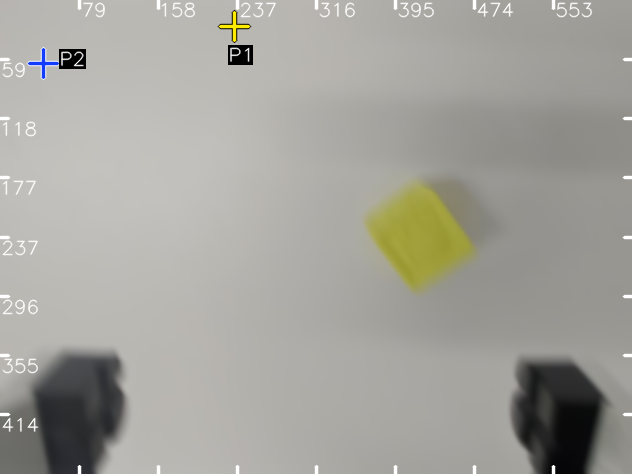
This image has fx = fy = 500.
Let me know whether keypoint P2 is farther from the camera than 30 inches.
No.

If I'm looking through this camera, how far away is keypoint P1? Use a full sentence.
The depth of keypoint P1 is 14.5 inches.

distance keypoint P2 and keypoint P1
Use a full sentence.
Between keypoint P2 and keypoint P1, the distance is 5.7 inches.

